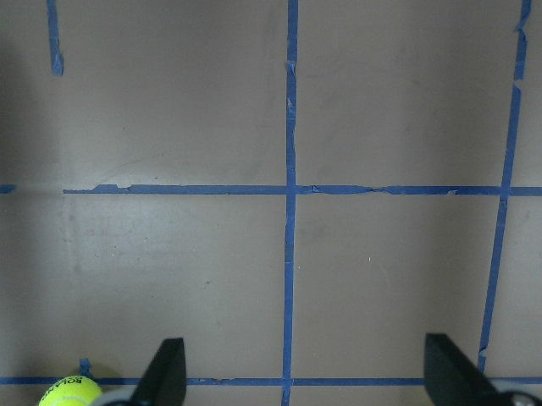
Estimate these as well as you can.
**Question:** From this vantage point, how far off is the spot at (408, 41)? A rough figure will do. Tell me briefly.
**Answer:** The depth of the spot at (408, 41) is 0.40 m.

**Question:** the depth at the spot at (359, 255)? A rough figure will do. Answer in a sentence.
**Answer:** The distance from the camera to the spot at (359, 255) comes out to 0.45 m.

**Question:** What's the depth to the spot at (331, 221)? A rough figure will do. Answer in a sentence.
**Answer:** The range from the camera to the spot at (331, 221) is 0.44 m.

